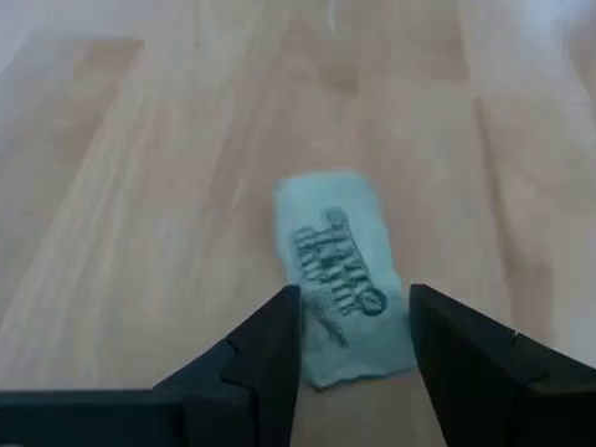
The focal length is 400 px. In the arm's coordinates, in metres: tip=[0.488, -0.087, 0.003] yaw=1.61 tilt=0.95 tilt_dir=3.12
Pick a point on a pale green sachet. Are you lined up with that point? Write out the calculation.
Pale green sachet: at (337, 261)
Going straight down, the gripper lands at: (351, 300)
Offset right in the image ~ -0.004 m
Offset up in the image ~ 0.011 m
Image right, in the arm's axes = (cos(yaw), sin(yaw)) = (cos(1.61), sin(1.61)) = (-0.039, 0.999)
Image up, in the arm's axes = (-sin(yaw), cos(yaw)) = (-0.999, -0.039)
Move = offset right * image right + offset up * image up = -0.004 * (-0.039, 0.999) + 0.011 * (-0.999, -0.039) = (-0.011, -0.004) m
Goal = tip + move = (0.488, -0.087) + (-0.011, -0.004) = (0.477, -0.091) m
Length of the move = sqrt((-0.011)**2 + (-0.004)**2) = 0.012 m
Lined up (within 0.02 m)? 0.012 < 0.02, so yes
